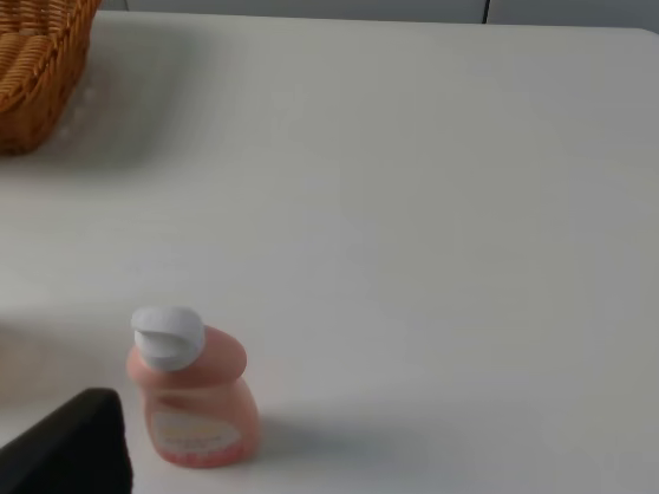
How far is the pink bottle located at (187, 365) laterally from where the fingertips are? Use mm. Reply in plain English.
The lateral shift required before the jaws line up with the pink bottle located at (187, 365) is 80 mm to the left.
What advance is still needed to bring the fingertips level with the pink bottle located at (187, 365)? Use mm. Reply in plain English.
The approach-axis offset between the TCP and the pink bottle located at (187, 365) is 165 mm.
